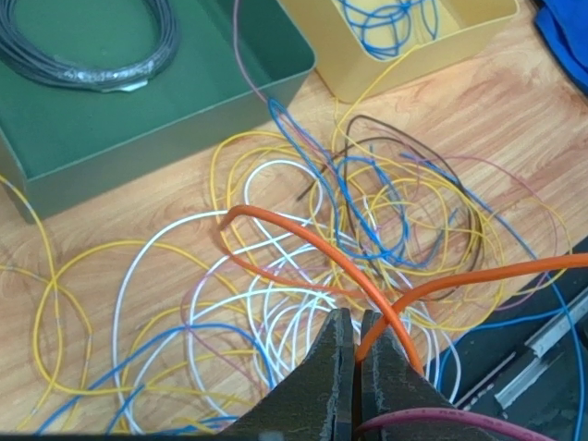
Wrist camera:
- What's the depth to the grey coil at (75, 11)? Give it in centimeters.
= 42.1
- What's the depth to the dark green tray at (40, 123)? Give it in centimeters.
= 38.1
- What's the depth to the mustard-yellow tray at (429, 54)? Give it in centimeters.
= 46.5
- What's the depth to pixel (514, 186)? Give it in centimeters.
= 49.9
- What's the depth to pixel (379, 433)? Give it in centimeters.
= 7.4
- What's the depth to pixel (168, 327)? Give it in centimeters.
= 35.7
